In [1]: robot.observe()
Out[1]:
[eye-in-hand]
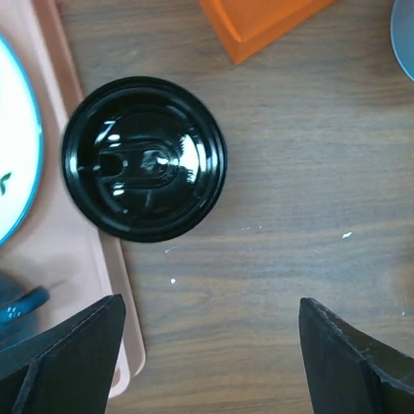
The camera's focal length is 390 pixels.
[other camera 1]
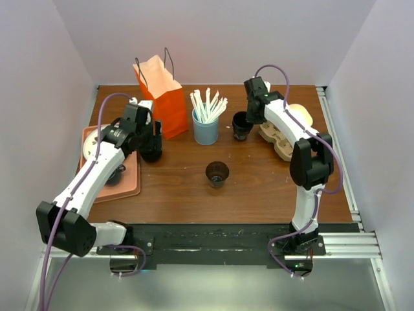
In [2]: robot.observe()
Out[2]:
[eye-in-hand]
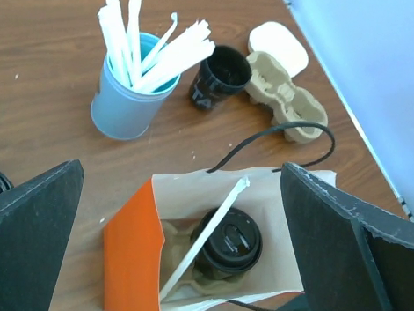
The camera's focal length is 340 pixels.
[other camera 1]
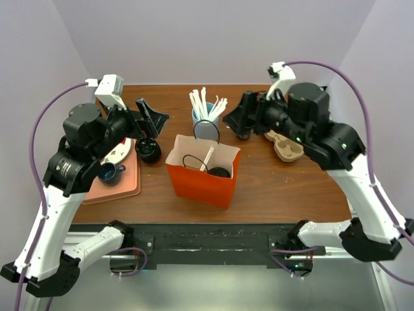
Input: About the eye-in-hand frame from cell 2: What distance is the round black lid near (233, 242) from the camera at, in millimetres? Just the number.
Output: 445
